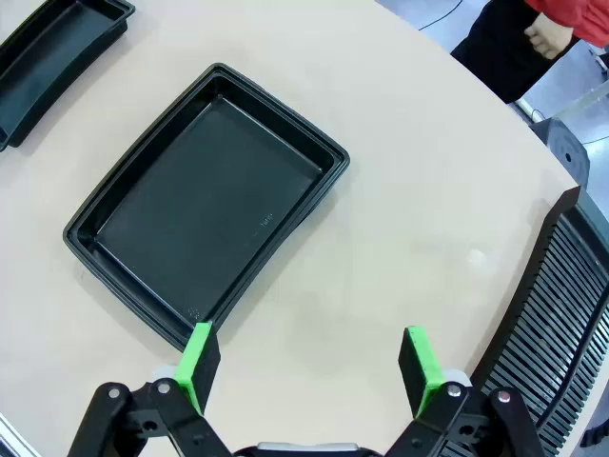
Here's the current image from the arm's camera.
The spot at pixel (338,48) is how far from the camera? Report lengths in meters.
0.304 meters
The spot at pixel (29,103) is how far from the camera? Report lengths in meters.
0.247 meters
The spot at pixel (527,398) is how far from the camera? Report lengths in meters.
0.257 meters
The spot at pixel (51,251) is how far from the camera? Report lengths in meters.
0.236 meters
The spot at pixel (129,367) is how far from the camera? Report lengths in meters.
0.234 meters
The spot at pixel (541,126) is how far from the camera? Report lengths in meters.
1.014 meters
